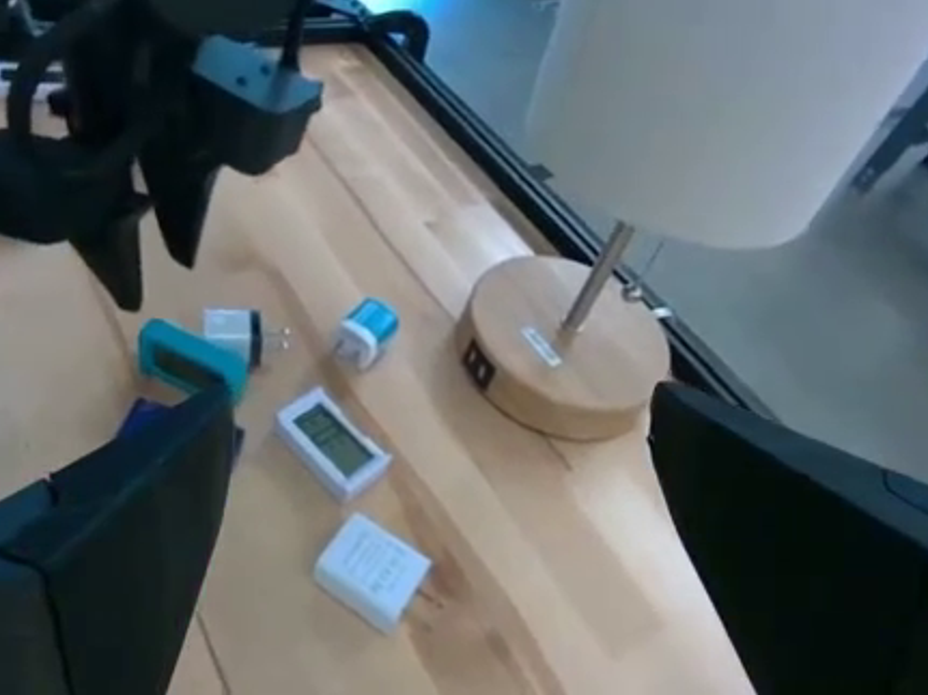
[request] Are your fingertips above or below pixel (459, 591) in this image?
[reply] Above
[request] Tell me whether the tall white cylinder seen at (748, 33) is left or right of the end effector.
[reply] right
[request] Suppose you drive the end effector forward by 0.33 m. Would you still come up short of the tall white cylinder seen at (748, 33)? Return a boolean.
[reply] False
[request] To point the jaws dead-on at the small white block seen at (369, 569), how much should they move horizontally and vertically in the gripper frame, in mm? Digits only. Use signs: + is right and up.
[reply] -22, -179
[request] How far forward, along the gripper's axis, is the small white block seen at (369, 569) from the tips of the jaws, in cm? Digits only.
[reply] 17.3
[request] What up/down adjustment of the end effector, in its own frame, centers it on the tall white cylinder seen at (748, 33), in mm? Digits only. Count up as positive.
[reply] 59
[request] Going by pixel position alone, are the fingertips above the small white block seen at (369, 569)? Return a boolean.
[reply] True
